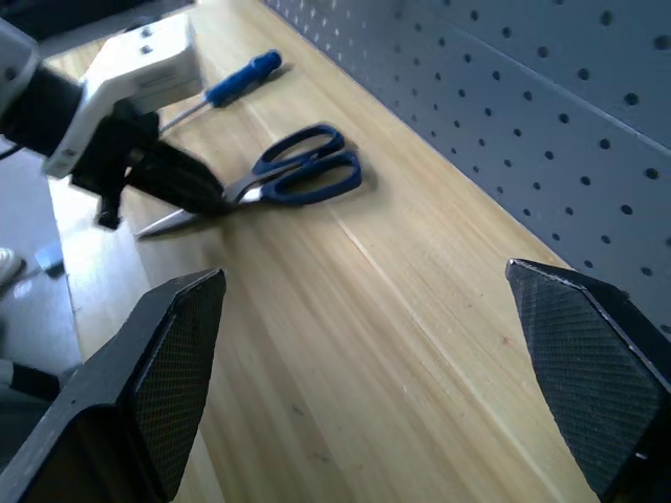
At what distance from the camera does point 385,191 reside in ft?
1.016

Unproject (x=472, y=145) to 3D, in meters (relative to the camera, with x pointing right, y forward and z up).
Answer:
(0.097, 0.284, 0.073)

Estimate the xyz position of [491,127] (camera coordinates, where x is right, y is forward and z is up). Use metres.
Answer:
(0.100, 0.258, 0.078)

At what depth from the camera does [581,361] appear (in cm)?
7.4

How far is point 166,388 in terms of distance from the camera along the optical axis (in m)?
0.068

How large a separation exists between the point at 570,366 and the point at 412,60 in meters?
0.276

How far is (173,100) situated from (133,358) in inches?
8.32

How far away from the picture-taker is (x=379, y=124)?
0.357 metres

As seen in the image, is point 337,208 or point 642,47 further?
point 337,208

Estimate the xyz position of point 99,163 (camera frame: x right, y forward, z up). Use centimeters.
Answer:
(-14.1, 24.9, 5.3)

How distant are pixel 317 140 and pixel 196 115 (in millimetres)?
135

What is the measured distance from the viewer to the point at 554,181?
232mm

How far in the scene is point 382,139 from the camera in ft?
1.128

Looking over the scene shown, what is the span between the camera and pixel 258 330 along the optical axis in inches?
10.12

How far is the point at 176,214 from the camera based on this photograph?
0.324 metres

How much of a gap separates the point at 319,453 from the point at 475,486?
7.7 cm

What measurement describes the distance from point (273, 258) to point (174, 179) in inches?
3.36

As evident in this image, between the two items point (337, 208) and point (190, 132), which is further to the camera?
point (190, 132)

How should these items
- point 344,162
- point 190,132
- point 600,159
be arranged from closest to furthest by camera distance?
point 600,159
point 344,162
point 190,132

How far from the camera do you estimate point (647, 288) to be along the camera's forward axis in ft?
0.687

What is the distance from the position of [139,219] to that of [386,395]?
0.234 meters

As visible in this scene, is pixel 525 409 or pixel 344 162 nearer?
pixel 525 409

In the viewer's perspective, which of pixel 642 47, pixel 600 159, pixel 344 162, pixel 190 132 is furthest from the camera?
pixel 190 132
